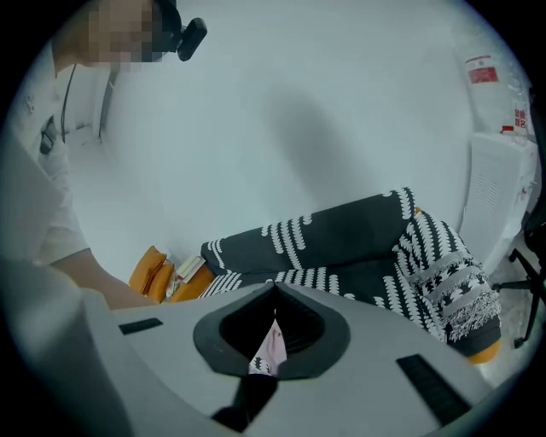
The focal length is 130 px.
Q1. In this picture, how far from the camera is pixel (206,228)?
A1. Pixel (206,228) sits about 940 mm away.

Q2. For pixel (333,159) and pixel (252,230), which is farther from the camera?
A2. pixel (252,230)

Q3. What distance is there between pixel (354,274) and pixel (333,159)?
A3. Approximately 541 mm.

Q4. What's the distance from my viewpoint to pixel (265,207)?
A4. The camera is 704 mm from pixel (265,207).

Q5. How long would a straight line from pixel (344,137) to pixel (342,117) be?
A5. Approximately 82 mm.

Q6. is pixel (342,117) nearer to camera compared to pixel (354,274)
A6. yep

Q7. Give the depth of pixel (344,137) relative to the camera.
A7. Pixel (344,137) sits about 432 mm away.

